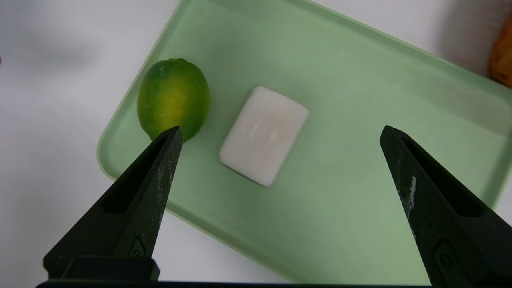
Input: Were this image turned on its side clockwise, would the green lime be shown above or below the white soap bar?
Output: above
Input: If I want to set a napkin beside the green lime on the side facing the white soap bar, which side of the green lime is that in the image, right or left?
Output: right
